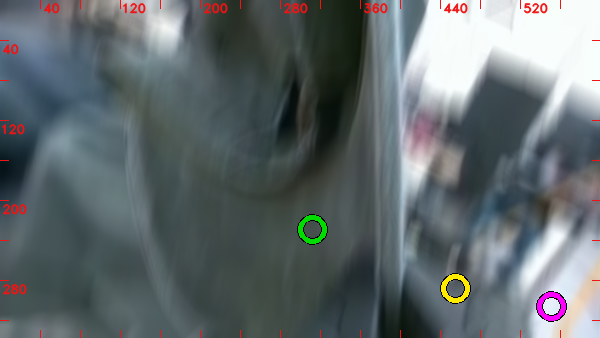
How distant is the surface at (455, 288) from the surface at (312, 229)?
7.6 centimeters
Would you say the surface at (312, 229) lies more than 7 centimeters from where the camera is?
Yes
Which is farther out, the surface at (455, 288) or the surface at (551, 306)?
The surface at (551, 306)
